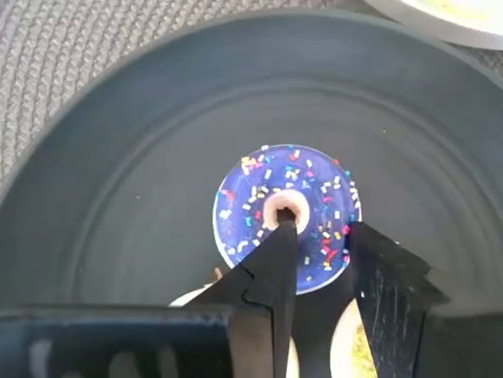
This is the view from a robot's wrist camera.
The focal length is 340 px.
(1) Left or right: which direction should I push the black plate at pixel 79,211 to close its gap with the photo's centre line?
A: left B: right
Solution: B
(2) To keep the part of the black plate at pixel 79,211 in the shot while discarding one half, left or right, which half goes?
A: left B: right
Solution: B
